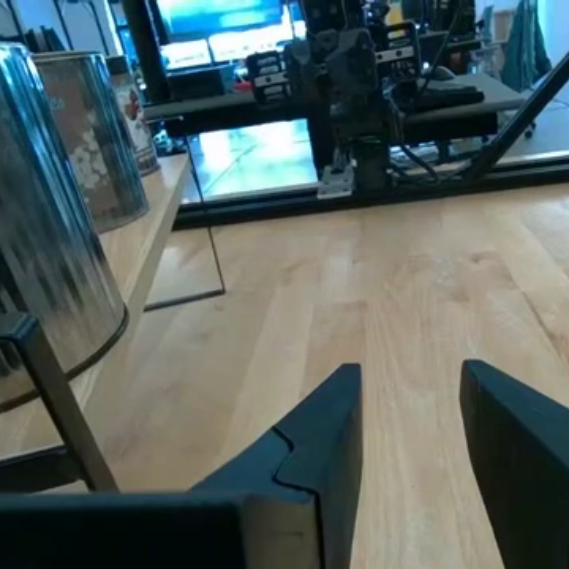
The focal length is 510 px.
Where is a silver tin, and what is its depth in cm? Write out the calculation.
Location: (73, 70)
Endpoints: (66, 53), (126, 222)
Span in pixels = √((126 − 66)² + (222 − 53)²) = 179 px
True span ≈ 9.0 cm
Depth = focal length × true span / span in pixels = 510 × 9.0 / 179 = 25.6 cm
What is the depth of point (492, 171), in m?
0.78
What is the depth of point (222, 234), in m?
0.72
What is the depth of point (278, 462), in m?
0.06
